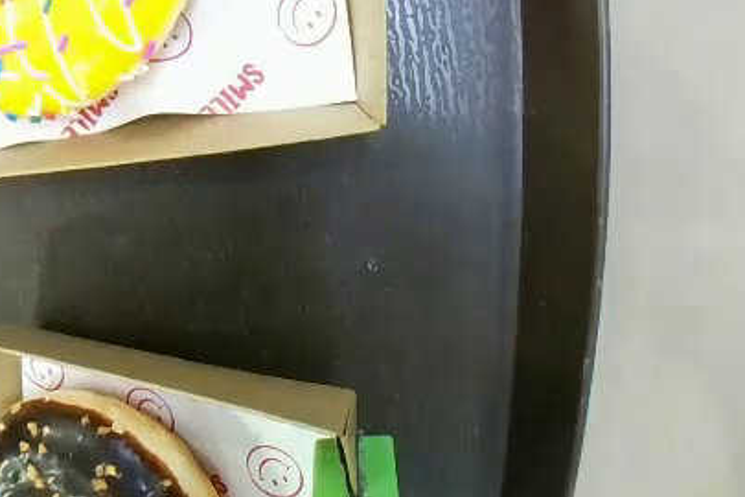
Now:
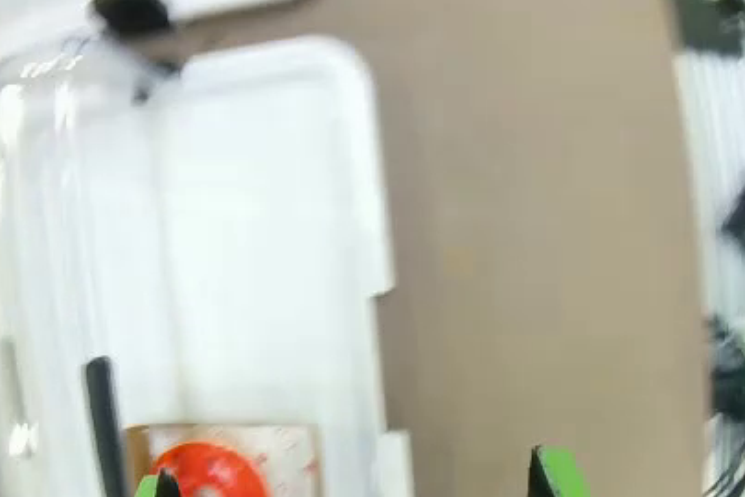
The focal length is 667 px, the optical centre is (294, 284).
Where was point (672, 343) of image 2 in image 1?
out of view
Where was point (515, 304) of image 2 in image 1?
[664, 418]
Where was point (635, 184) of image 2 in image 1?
out of view
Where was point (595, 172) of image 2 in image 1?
out of view
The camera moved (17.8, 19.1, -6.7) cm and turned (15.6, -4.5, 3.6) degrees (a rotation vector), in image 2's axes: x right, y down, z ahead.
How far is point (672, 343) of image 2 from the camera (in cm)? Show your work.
In image 1: out of view, so can't triangulate
Depth by eye ≈ 45.4 cm
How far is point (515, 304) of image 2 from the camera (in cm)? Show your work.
In image 1: (664, 418)
Lens distortion: too large to triangulate
Depth by eye ≈ 46.6 cm
